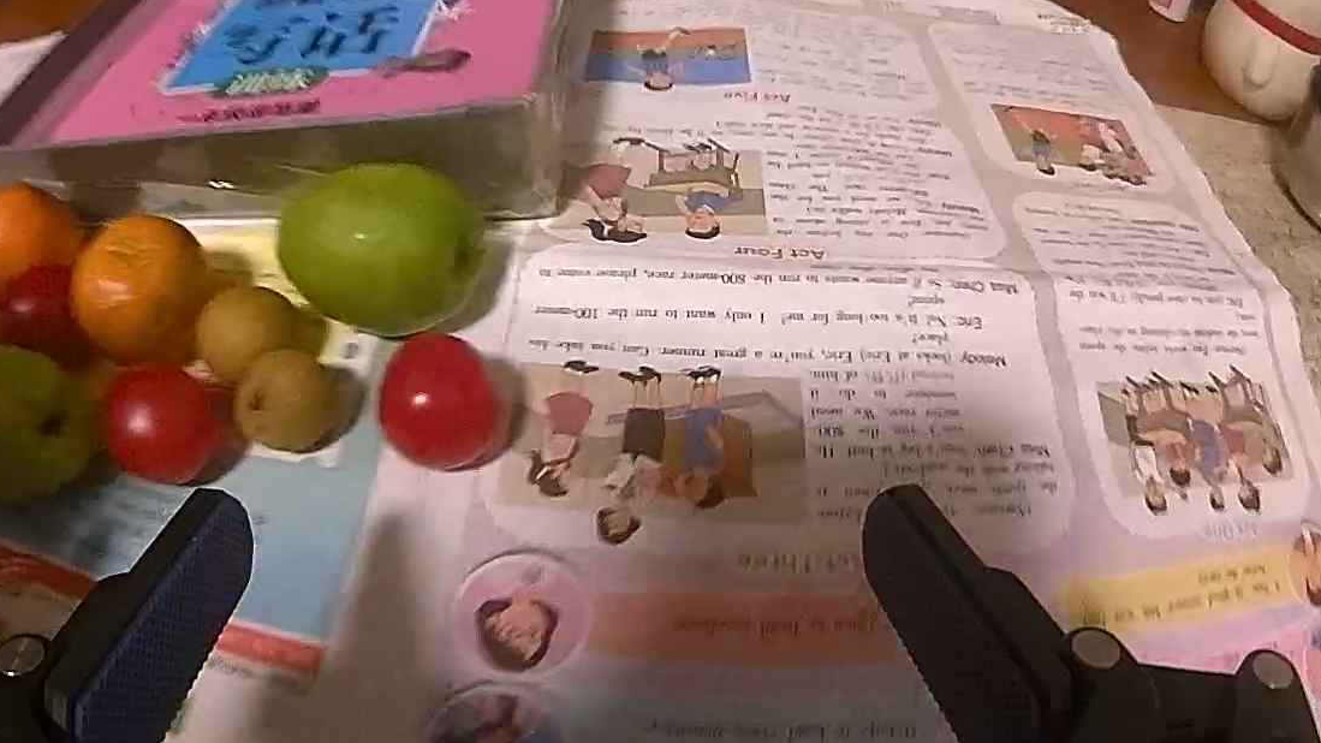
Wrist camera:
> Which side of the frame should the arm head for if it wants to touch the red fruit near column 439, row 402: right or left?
left
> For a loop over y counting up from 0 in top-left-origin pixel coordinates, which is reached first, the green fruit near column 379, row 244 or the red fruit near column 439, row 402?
the green fruit
